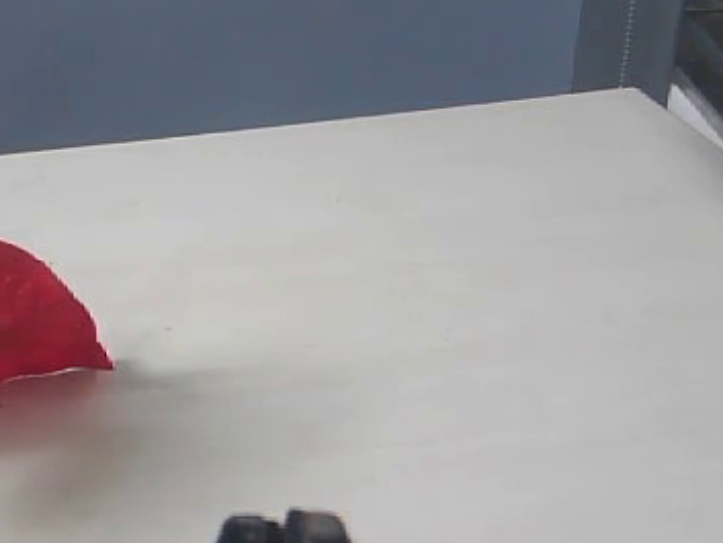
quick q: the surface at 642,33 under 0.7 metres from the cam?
no

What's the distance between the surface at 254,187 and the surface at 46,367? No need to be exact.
21 centimetres

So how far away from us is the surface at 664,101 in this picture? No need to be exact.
73 centimetres

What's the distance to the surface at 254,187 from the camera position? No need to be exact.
60 centimetres

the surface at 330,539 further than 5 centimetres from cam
yes

